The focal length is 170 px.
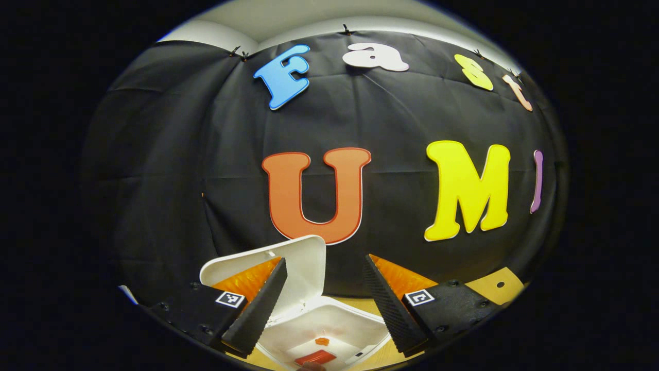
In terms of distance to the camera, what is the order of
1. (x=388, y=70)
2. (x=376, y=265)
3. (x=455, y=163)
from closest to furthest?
(x=376, y=265) < (x=455, y=163) < (x=388, y=70)

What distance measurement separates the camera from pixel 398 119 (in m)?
0.363

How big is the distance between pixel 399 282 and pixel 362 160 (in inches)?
13.46

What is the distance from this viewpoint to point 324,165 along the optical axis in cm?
41.7

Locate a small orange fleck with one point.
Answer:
(322, 341)

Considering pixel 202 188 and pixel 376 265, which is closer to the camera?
pixel 376 265

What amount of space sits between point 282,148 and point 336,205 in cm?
23.5

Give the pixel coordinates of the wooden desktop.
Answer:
(497, 286)

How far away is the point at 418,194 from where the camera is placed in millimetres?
349

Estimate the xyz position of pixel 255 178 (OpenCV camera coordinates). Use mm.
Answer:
(-216, -33, 450)

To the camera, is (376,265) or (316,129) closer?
(376,265)

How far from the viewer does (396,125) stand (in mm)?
366

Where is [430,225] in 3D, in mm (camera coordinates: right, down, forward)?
(251, 105, 341)

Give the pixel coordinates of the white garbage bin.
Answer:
(360, 322)

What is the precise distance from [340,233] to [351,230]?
31mm

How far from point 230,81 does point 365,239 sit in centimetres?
84.2

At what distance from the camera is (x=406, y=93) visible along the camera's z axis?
351 mm

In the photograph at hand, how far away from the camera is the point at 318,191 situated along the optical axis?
0.419m

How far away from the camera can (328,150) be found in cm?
41.6

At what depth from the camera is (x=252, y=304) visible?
64 mm
